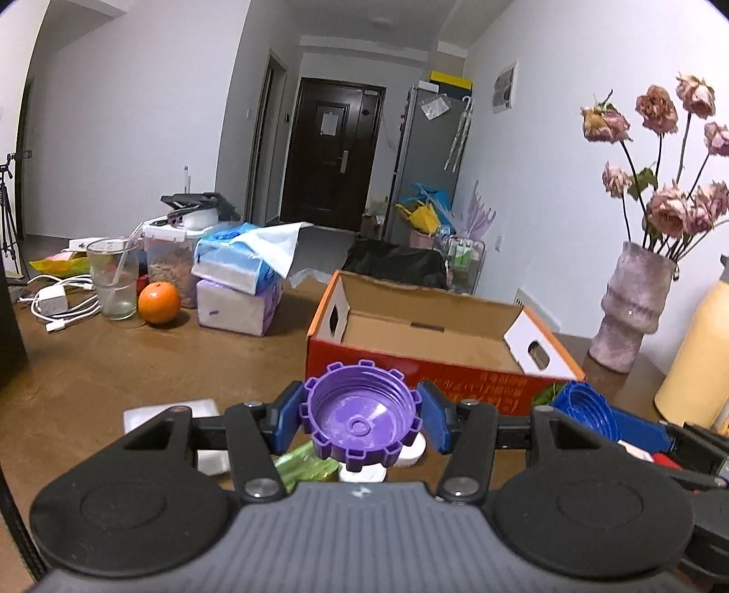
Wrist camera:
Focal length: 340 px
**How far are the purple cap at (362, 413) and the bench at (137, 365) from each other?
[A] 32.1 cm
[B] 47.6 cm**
[A] 32.1 cm

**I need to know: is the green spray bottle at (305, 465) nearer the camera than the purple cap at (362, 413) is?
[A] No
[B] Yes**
[A] No

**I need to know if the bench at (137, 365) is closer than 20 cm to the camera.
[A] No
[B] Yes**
[A] No

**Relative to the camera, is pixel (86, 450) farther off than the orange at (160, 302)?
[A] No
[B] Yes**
[A] No

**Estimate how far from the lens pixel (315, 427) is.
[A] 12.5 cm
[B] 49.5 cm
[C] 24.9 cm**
[A] 12.5 cm

